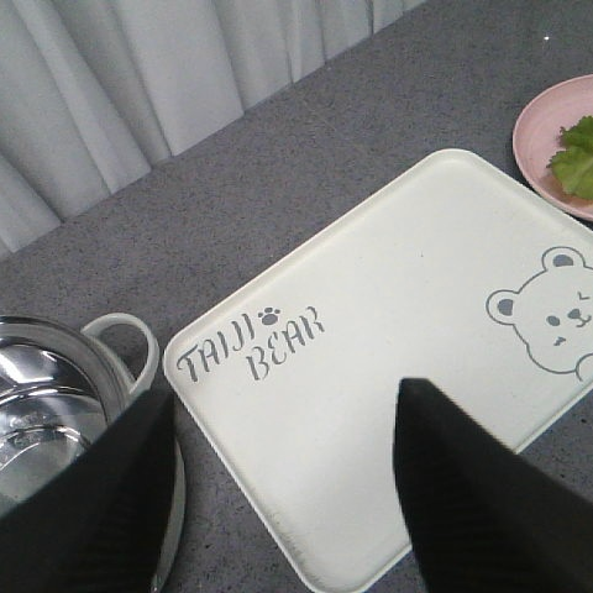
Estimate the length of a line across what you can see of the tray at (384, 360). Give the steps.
Actual size ≈ 38.1 cm
Edge pixels: (241, 488), (556, 209)
Apparent size = √((556 - 241)² + (488 - 209)²) = 421 px
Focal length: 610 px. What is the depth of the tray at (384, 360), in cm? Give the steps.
Distance from the camera = focal length × actual size / apparent size = 610 × 38.1 / 421 = 55.2 cm
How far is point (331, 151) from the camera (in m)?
0.694
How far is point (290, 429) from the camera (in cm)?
50.8
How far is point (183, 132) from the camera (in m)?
0.723
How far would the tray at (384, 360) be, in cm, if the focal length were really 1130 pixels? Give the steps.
Distance from the camera = focal length × actual size / apparent size = 1130 × 38.1 / 421 = 102.3 cm
